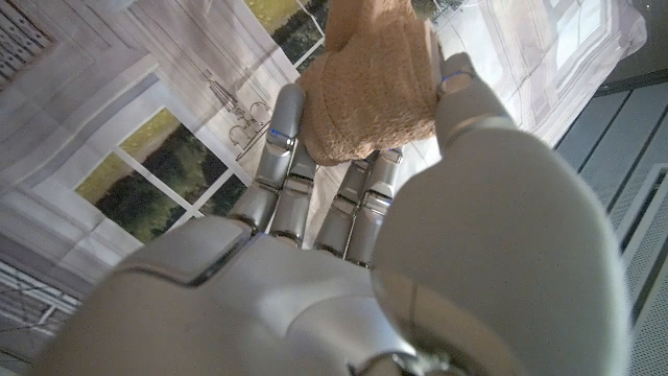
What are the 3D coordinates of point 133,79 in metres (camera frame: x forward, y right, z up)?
(0.332, -0.294, 0.155)

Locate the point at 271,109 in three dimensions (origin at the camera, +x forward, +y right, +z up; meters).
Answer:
(0.386, -0.110, 0.135)

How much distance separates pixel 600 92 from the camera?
1708mm

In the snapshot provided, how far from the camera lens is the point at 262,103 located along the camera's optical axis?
1.254 ft

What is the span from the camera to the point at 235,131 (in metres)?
0.383

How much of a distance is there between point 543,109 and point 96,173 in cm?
92.6

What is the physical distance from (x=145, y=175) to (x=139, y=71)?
13.9 centimetres

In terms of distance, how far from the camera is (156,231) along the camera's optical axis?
36.5 centimetres

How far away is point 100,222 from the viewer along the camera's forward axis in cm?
33.9

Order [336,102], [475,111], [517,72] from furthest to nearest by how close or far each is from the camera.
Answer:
[517,72]
[336,102]
[475,111]

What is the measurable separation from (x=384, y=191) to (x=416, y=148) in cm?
33.9

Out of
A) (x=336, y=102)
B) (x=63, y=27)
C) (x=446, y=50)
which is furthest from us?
(x=446, y=50)

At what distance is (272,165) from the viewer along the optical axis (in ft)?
0.382

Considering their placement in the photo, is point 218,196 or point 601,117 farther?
point 601,117

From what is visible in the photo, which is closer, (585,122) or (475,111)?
(475,111)

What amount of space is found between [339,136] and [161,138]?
0.365 m

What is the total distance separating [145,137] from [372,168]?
0.375 meters

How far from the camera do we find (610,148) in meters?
1.359

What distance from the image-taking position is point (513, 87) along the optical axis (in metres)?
0.519

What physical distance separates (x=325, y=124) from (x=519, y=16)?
62.8 cm

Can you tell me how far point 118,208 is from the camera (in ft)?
1.130

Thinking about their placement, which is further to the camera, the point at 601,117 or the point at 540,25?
the point at 601,117

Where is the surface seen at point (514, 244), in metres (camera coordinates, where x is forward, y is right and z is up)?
(0.047, 0.036, -0.009)
